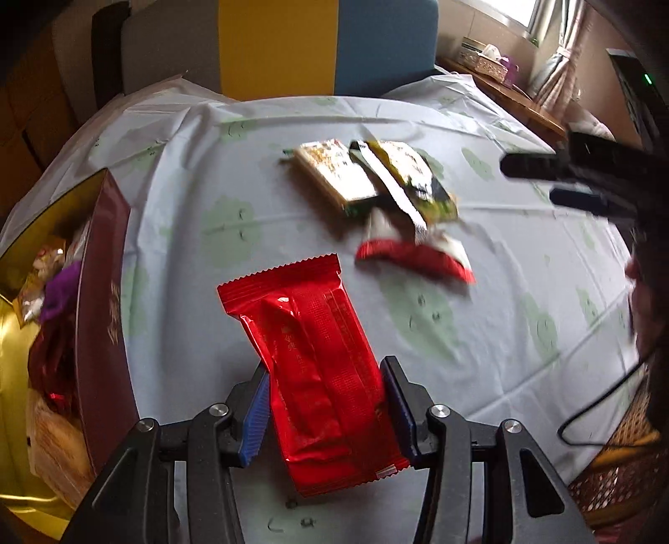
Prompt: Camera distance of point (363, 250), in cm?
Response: Somewhere near 17.1 cm.

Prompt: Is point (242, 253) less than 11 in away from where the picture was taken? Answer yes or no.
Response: Yes.

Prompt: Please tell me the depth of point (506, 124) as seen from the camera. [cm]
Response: 43.3 cm from the camera.

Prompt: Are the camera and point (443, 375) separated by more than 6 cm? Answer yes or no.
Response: Yes.

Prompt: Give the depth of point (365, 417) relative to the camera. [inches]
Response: Approximately 3.7 in.

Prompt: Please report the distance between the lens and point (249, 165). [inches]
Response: It's about 8.3 in away.

